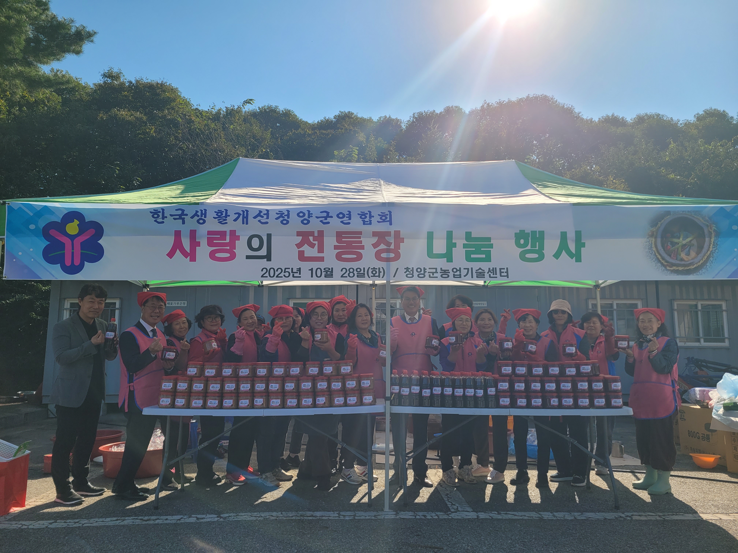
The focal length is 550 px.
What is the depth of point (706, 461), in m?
5.513
